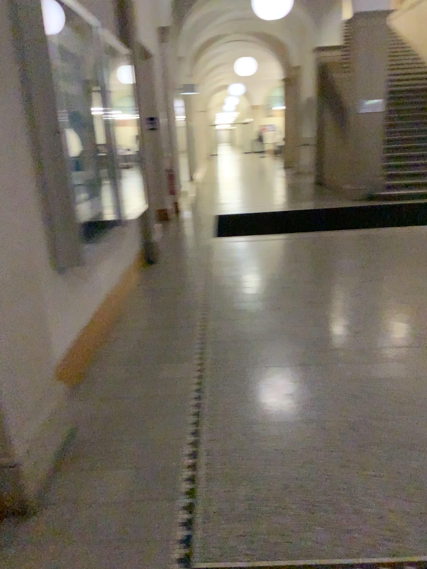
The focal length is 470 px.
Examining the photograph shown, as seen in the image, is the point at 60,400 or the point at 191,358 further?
the point at 191,358

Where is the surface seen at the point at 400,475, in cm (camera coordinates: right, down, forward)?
(79, 83, 198)

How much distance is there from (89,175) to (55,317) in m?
1.20

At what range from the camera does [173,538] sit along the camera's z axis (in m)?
1.72

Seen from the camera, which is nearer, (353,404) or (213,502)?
(213,502)

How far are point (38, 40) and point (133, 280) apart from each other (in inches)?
104

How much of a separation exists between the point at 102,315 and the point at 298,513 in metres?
2.48

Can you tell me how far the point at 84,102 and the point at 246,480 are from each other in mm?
2810

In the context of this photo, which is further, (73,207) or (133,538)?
(73,207)

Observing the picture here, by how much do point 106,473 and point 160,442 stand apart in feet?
0.97

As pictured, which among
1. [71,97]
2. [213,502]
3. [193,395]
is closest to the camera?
[213,502]

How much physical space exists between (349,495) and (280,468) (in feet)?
0.98

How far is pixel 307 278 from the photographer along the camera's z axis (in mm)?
4621

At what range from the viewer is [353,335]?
331cm

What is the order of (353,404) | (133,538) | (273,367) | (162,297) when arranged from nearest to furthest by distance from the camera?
1. (133,538)
2. (353,404)
3. (273,367)
4. (162,297)

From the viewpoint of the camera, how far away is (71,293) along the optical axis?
330 centimetres

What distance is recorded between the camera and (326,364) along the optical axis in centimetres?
292

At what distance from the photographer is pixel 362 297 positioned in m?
3.99

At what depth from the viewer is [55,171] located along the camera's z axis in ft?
8.84

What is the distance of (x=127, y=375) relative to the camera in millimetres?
2912

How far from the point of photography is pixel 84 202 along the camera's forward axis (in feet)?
11.4

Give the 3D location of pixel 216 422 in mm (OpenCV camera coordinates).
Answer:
(16, 730, 2393)

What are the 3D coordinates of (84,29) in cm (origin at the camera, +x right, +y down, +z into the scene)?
(-92, -180, 341)
